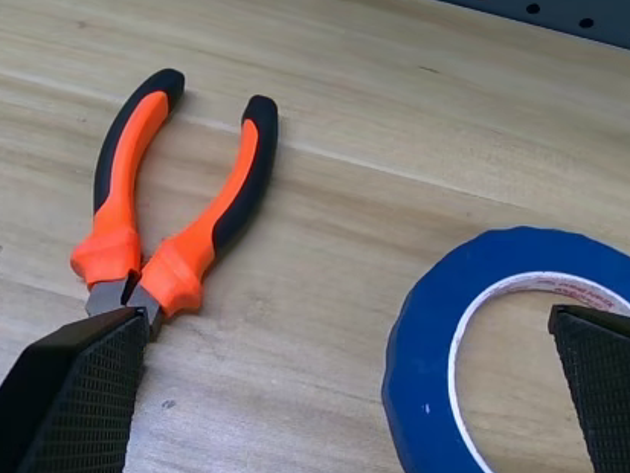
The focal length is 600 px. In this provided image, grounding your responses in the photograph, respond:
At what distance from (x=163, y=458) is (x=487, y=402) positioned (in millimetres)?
105

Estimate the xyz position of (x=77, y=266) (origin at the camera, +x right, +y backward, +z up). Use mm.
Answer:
(-77, -190, -10)

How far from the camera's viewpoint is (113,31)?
0.25 m

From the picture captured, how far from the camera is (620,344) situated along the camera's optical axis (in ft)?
0.28

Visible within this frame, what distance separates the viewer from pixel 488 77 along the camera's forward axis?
27.3cm

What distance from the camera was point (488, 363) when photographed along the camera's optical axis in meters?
0.20

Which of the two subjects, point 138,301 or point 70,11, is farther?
point 70,11

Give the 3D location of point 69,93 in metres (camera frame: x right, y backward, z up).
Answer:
(-0.096, -0.234, 0.056)

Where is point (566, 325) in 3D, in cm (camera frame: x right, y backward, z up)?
(4.1, -9.9, -1.5)

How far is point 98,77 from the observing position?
0.24 metres

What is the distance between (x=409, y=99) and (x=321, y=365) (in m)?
0.12

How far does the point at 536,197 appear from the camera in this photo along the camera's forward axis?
245 mm

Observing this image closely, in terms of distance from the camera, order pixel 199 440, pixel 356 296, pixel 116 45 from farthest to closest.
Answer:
pixel 116 45 > pixel 356 296 > pixel 199 440

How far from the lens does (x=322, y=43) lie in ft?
0.88

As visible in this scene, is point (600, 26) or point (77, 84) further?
point (600, 26)

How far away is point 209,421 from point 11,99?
0.481 ft

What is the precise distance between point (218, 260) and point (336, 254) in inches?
1.66

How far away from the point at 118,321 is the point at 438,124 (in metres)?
0.20

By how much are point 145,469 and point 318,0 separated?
211 mm

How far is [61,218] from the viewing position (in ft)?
0.68

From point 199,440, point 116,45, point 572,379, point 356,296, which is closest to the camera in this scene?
point 572,379

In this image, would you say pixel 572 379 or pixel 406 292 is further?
pixel 406 292

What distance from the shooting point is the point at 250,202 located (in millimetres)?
210
